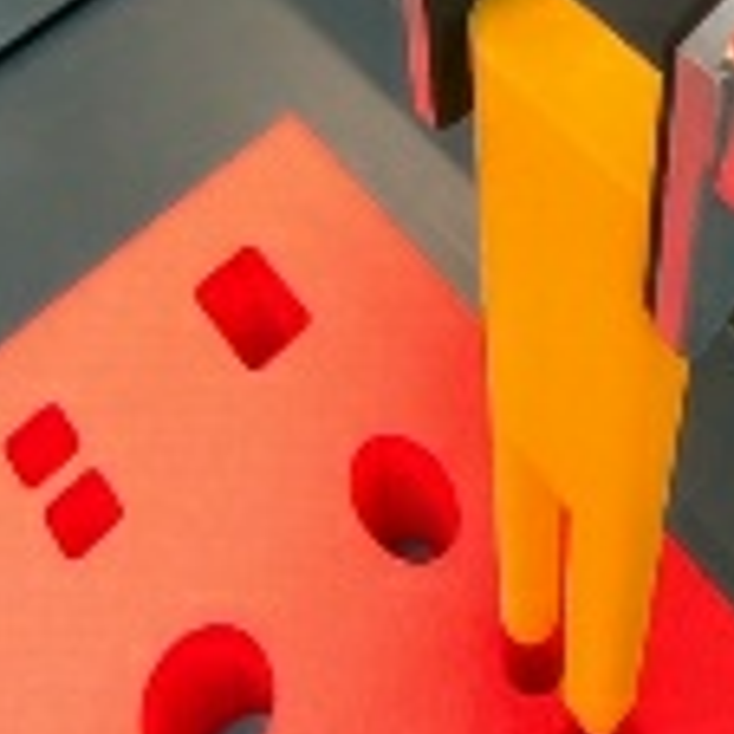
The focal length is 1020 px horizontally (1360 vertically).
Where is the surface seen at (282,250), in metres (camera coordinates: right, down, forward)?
(-0.027, -0.029, 0.344)

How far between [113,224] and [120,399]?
11.9cm

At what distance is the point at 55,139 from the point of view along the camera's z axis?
1.499ft

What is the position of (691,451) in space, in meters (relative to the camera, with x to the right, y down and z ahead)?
(0.115, 0.022, 0.347)

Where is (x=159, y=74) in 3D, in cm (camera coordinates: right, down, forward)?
(-9.0, -9.7, 46.7)

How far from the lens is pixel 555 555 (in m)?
0.23

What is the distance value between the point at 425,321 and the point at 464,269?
0.252 ft

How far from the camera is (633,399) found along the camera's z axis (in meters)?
0.16

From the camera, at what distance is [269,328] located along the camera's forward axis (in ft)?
1.19

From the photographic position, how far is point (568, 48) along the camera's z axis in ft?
0.48

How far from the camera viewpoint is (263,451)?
0.31 metres

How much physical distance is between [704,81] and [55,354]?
26.8 cm

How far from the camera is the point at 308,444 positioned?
310 mm

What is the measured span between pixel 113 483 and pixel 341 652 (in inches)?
3.22

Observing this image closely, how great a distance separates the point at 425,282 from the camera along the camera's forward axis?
332 millimetres

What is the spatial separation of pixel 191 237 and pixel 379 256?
6.4 centimetres

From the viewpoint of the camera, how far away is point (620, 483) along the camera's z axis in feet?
0.57

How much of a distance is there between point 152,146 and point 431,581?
0.23m
